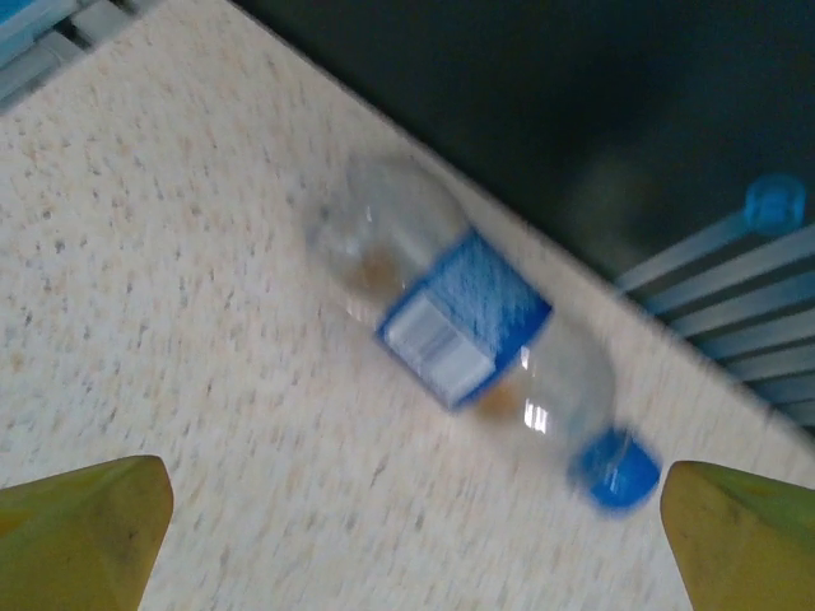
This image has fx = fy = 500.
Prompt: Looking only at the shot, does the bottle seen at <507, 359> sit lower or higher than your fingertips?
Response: higher

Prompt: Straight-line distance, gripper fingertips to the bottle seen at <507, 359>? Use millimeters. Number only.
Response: 83

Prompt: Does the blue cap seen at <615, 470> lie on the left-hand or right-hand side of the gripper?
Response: right

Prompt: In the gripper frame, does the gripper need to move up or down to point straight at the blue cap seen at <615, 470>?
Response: down

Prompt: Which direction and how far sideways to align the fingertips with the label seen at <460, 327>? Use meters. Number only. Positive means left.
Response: -0.015

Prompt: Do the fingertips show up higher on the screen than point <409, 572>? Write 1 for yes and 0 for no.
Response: 1

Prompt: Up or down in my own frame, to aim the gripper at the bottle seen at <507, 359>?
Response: down

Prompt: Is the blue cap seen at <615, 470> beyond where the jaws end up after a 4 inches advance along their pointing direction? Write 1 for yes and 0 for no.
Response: 0

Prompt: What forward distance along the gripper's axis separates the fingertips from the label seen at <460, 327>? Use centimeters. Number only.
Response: 8.0

